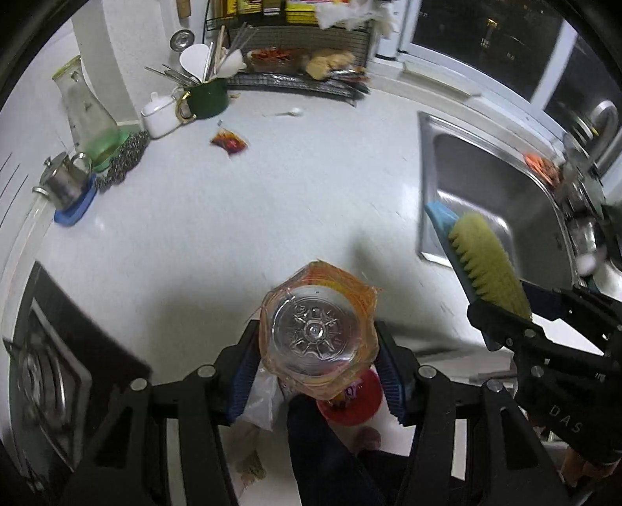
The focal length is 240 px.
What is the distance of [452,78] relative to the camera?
367 mm

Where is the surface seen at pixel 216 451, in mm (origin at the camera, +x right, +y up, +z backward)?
(-23, -48, -41)

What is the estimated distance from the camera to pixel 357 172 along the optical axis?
29.9 centimetres

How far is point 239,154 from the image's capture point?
0.995 feet

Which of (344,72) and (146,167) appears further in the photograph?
(344,72)

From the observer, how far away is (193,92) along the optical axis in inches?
12.05

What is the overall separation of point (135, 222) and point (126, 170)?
12.6cm

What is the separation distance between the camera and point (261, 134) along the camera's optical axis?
32.5 cm

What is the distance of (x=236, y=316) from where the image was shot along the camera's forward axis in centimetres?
21.1

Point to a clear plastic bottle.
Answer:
[318, 332]

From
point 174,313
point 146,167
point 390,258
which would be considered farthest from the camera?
point 146,167

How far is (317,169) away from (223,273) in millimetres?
172

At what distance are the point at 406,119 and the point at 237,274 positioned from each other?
0.397 meters

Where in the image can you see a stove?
(48, 375)

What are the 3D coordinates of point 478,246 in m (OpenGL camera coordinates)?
(0.112, 0.005, -0.133)

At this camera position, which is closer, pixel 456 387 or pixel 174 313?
pixel 456 387

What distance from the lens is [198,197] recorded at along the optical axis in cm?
26.8

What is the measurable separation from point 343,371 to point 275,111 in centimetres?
40.2

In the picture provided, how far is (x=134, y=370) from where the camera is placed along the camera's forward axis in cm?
17.1
